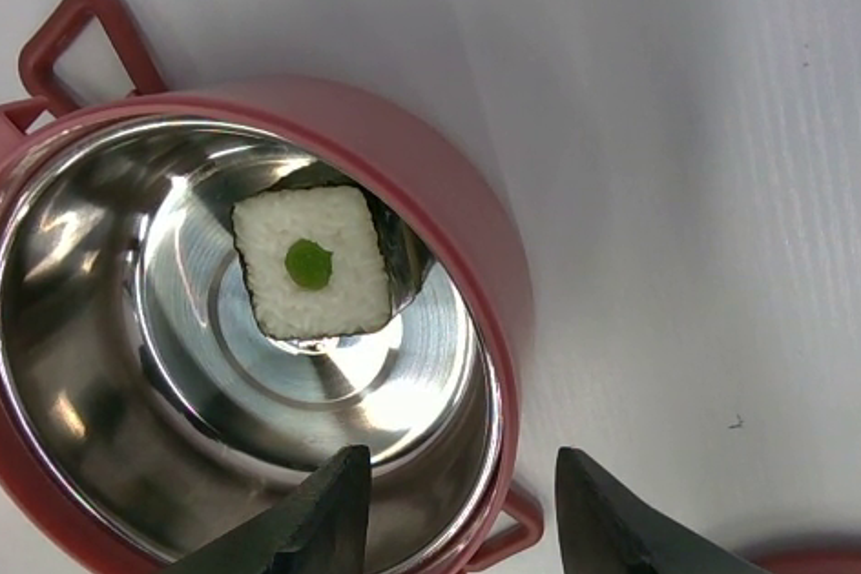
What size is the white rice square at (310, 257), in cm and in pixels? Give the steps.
Actual span: about 3.9 cm
Endpoints: (301, 191), (322, 335)
Apparent span = sqrt((322 - 301)^2 + (335 - 191)^2) = 146 px
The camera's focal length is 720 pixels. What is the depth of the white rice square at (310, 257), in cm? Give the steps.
Distance from the camera = focal length * actual span / apparent span = 720 * 3.9 / 146 = 19.2 cm
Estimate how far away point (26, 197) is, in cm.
16.3
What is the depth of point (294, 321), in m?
0.200
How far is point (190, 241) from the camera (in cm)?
21.7
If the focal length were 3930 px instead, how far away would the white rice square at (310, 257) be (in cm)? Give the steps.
Distance from the camera = focal length * actual span / apparent span = 3930 * 3.9 / 146 = 105.0 cm
